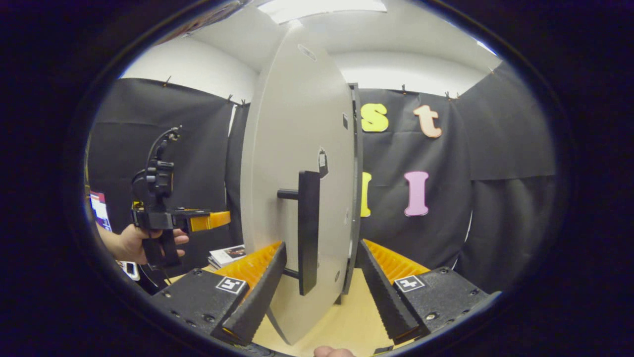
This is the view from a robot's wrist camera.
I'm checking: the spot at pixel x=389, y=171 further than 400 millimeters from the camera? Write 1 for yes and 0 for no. 1
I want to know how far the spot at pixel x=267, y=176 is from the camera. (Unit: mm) It's 154 millimeters away.
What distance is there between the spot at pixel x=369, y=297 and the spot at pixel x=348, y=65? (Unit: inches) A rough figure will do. Roughly 71 inches in a straight line.
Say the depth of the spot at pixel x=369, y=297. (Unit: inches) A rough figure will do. The spot at pixel x=369, y=297 sits about 20 inches away.
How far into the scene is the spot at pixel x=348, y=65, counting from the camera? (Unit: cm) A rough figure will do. It's 100 centimeters away.
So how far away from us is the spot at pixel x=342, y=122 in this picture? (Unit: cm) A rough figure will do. 37 centimeters.
